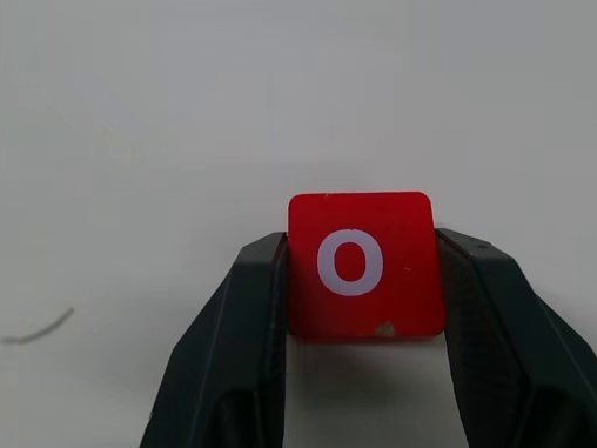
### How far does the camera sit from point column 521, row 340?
2.5 inches

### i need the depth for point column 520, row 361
2.4 inches

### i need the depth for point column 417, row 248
3.6 inches

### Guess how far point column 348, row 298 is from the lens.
3.5 inches

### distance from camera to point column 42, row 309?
4.2 inches

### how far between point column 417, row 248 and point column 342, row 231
0.6 inches

